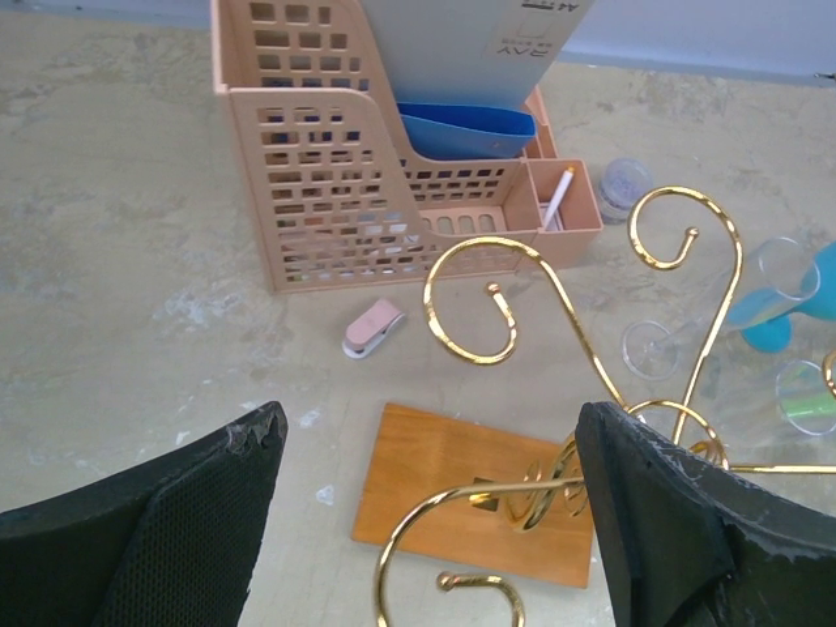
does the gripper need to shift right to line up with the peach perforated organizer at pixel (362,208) No
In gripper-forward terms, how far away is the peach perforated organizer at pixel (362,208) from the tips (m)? About 0.273 m
